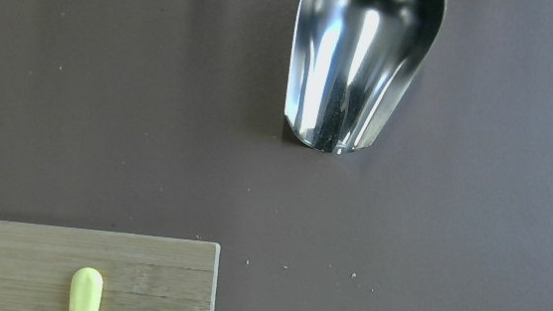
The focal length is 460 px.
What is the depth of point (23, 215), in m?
0.359
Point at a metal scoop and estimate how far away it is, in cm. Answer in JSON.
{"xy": [366, 28], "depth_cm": 33.2}
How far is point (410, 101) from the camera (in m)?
0.351
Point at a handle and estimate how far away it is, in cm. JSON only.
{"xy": [86, 292], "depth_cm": 33.0}
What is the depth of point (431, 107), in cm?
35.0
